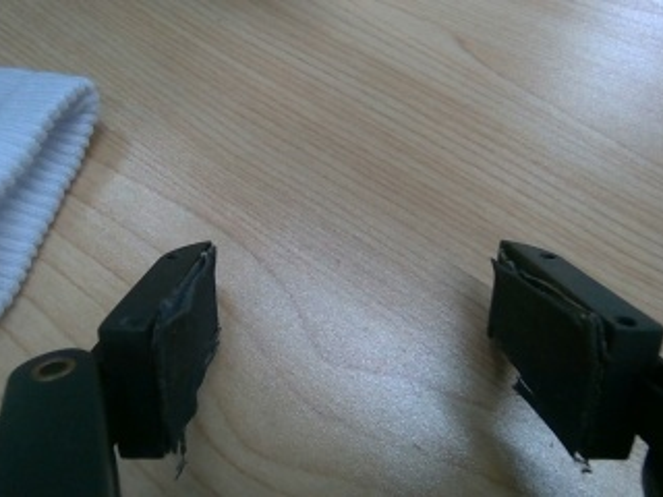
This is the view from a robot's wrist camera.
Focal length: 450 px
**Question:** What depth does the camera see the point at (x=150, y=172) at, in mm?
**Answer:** around 124 mm

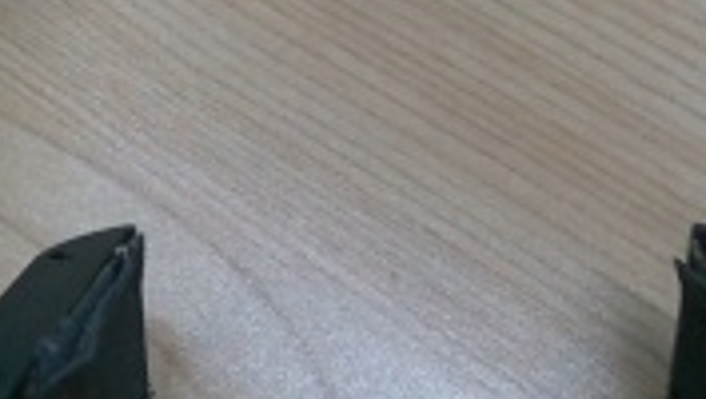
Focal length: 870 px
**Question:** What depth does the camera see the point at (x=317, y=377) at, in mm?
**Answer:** around 107 mm

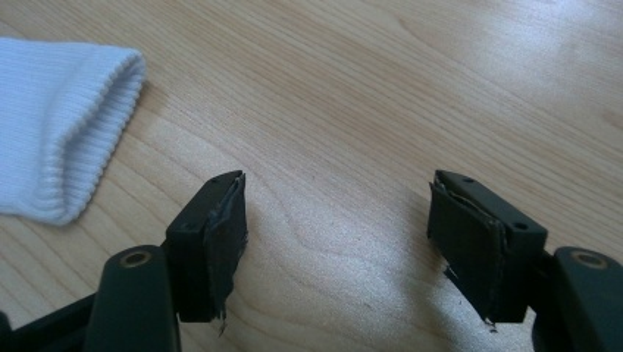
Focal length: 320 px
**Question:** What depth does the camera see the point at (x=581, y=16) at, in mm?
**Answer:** around 148 mm

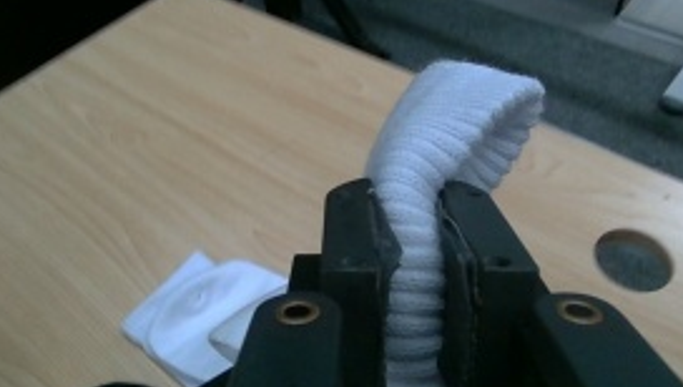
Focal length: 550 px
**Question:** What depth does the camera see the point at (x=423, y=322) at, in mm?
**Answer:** around 88 mm

